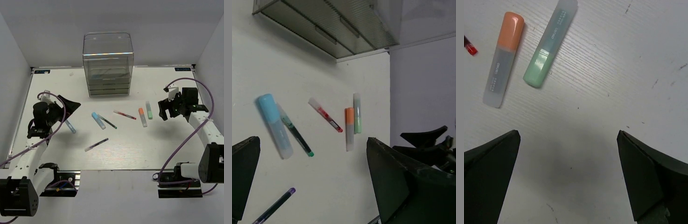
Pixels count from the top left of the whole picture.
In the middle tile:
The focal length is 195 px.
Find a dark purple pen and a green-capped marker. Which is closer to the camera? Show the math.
Dark purple pen: at (266, 212), depth: about 31.1 cm
Green-capped marker: at (357, 113), depth: about 56.8 cm
Compare the depths: 31.1 < 56.8
Answer: dark purple pen
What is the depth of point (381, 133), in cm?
74.9
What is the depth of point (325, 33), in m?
0.382
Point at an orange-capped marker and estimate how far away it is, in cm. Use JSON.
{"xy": [349, 128], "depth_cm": 52.5}
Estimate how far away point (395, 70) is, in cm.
90.4
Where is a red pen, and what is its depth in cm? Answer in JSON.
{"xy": [325, 115], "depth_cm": 44.6}
